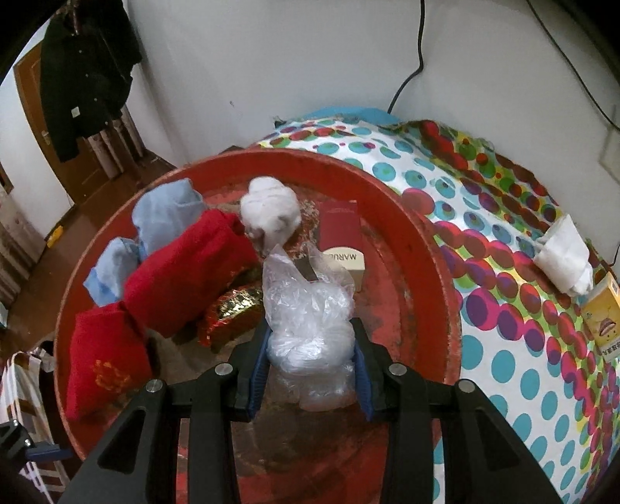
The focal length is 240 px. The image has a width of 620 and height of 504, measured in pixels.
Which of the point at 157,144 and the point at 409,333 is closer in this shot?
the point at 409,333

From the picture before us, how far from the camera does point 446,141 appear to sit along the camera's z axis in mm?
240

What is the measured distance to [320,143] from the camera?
0.24m

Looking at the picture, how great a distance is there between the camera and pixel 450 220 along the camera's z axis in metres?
0.19

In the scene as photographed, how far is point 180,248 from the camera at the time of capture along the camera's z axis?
0.12 metres

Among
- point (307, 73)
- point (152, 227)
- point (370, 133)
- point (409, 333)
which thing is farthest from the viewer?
point (307, 73)

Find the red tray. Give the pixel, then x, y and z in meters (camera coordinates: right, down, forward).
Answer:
(434, 248), at (0.077, -0.009, 0.133)

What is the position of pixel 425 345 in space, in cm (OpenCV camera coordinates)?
(6.7, 4.8, 12.0)

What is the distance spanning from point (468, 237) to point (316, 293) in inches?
6.39

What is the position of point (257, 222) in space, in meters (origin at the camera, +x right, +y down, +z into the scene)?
(-0.036, -0.028, 0.159)

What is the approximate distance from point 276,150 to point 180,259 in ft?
0.48

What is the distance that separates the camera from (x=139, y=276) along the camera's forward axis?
116mm

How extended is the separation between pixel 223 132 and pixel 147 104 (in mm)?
995

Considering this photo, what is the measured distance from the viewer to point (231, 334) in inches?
5.68

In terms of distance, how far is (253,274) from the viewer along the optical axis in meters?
0.16

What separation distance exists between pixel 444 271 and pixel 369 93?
0.966 ft

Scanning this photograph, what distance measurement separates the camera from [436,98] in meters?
0.22

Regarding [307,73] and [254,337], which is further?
[307,73]
